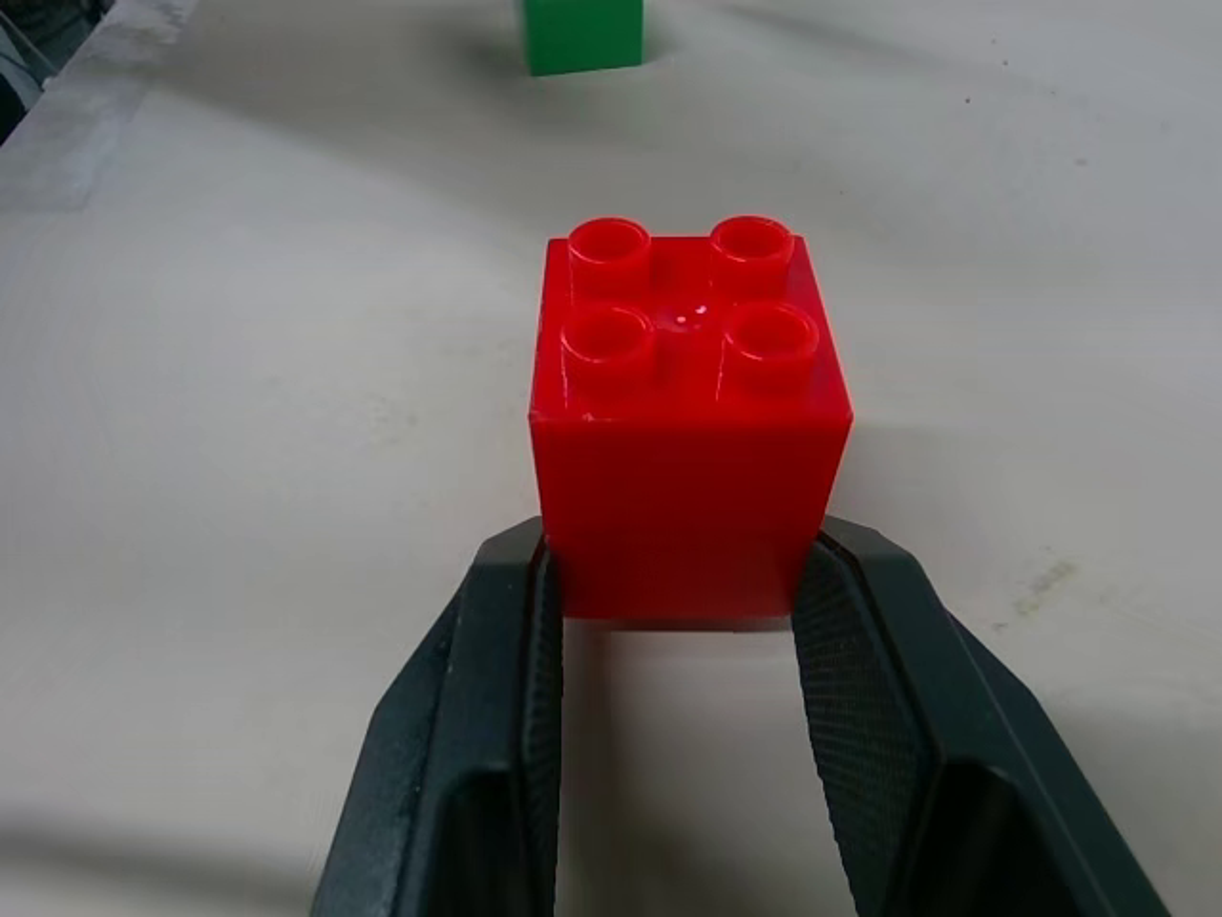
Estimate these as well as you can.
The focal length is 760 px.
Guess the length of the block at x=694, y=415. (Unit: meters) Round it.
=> 0.05 m
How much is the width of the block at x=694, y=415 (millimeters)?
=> 30 mm
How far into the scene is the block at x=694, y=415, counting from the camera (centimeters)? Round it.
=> 7 cm
